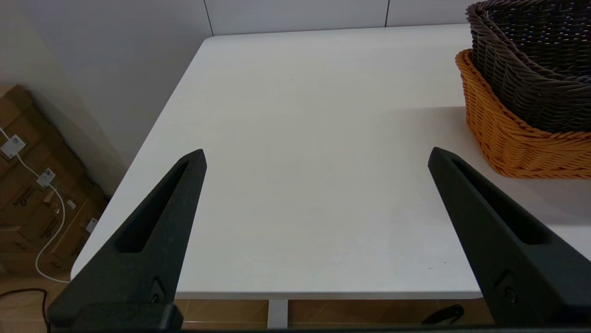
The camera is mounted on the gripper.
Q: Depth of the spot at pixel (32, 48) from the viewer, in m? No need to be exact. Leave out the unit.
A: 0.76
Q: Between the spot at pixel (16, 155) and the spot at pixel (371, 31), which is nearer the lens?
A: spot at pixel (371, 31)
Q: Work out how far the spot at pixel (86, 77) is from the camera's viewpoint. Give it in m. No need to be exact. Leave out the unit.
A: 0.81
